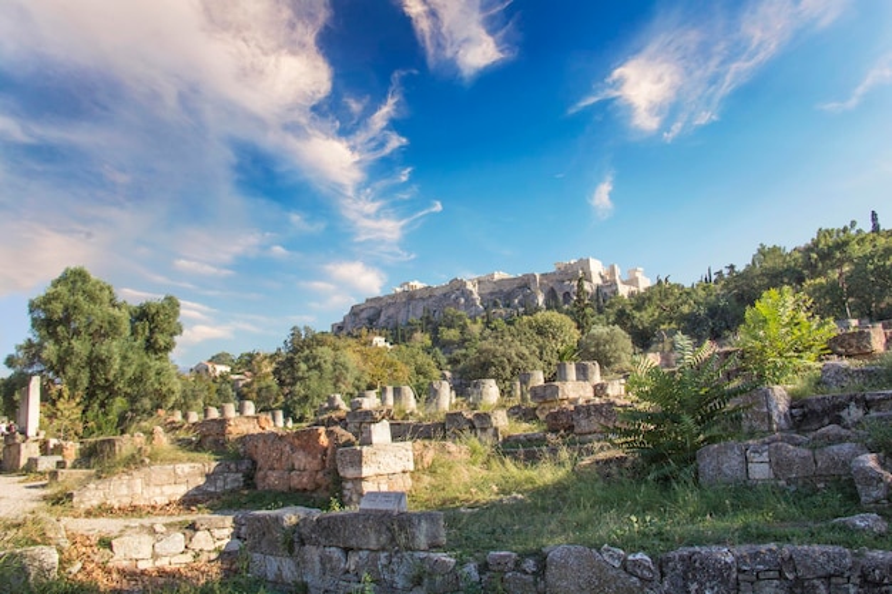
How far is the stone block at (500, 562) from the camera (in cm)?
533.6
